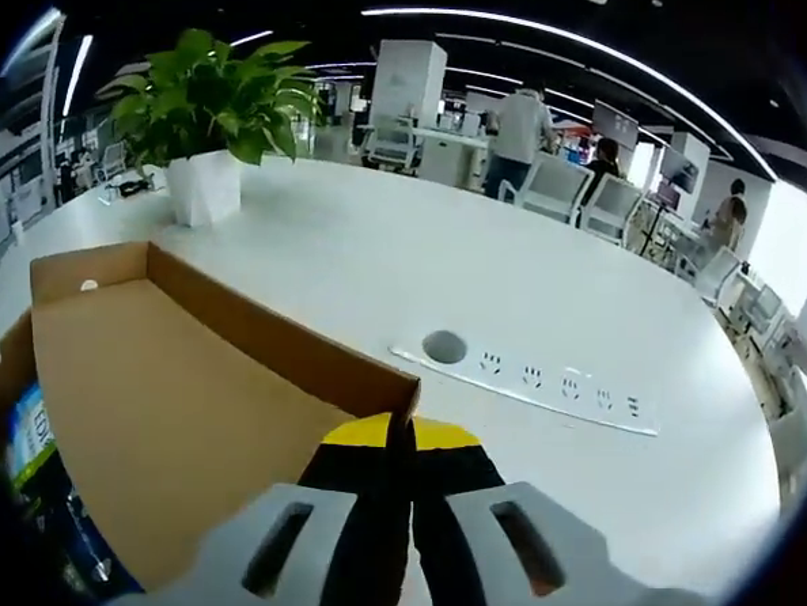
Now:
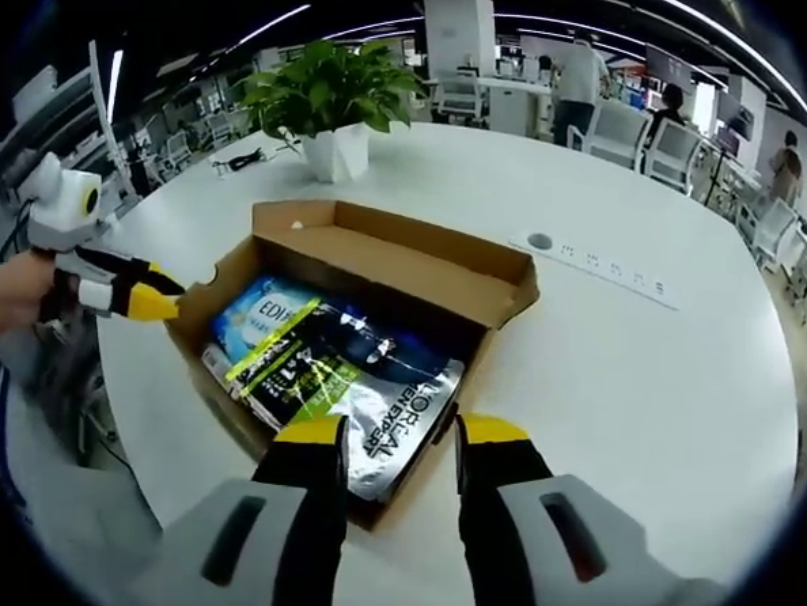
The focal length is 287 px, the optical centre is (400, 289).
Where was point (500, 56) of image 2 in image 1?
[443, 111]
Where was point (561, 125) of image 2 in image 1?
[494, 181]
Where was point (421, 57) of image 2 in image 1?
[365, 103]
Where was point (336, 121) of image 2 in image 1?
[196, 146]
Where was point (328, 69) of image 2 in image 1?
[203, 76]
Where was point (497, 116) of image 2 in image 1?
[428, 168]
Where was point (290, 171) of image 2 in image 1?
[162, 207]
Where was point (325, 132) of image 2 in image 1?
[179, 159]
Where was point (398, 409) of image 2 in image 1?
out of view
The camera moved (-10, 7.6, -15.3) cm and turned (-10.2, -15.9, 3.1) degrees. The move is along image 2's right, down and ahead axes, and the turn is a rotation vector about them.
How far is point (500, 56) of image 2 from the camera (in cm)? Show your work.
Same point in image 1: (443, 111)
Lens distortion: too large to triangulate
Depth ~ 381.7 cm
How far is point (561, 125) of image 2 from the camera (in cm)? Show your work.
Same point in image 1: (494, 181)
Lens distortion: too large to triangulate
Depth ~ 189.6 cm
